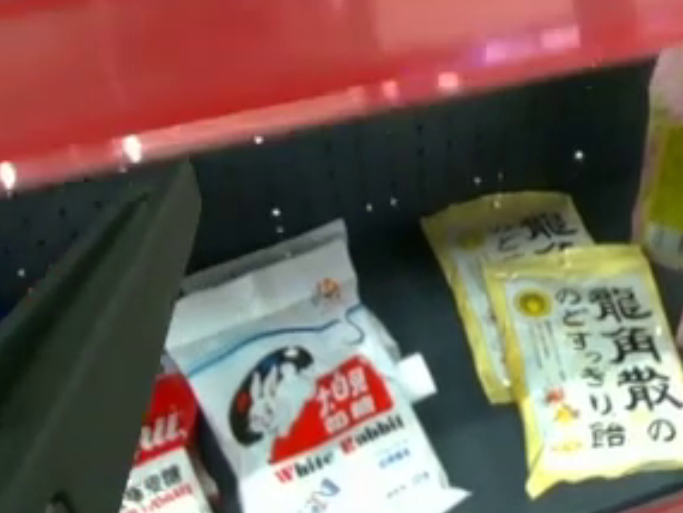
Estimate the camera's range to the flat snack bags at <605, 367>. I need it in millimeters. 561 mm
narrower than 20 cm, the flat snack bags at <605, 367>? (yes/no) Yes
